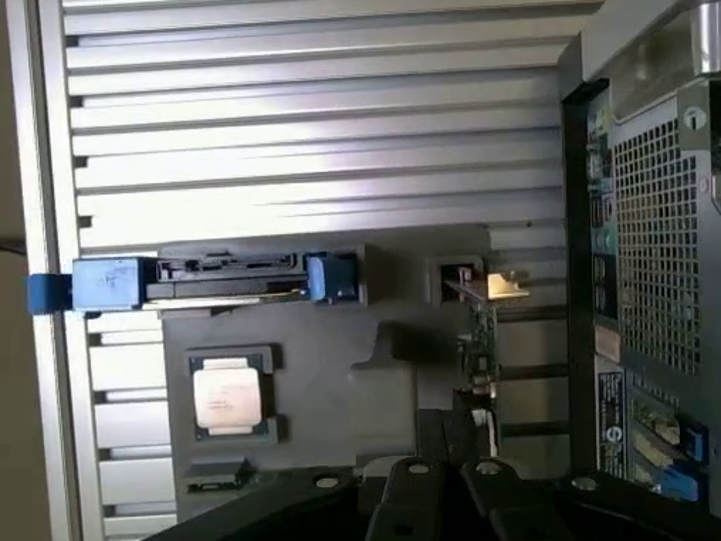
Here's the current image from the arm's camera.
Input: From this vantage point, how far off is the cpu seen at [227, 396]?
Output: About 35.4 cm
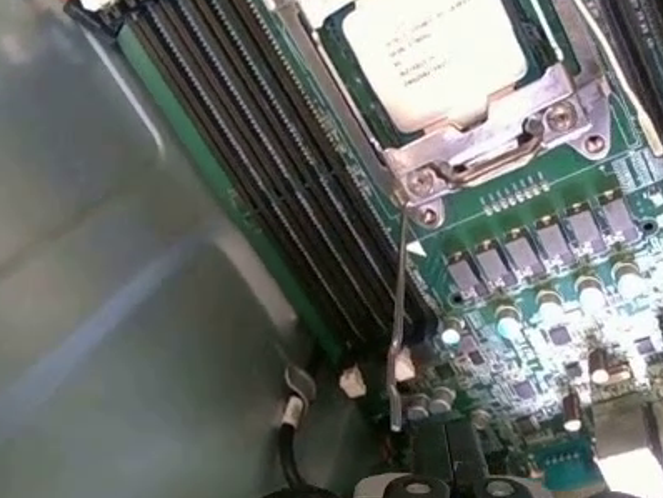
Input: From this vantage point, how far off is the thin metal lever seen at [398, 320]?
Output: About 21.8 cm
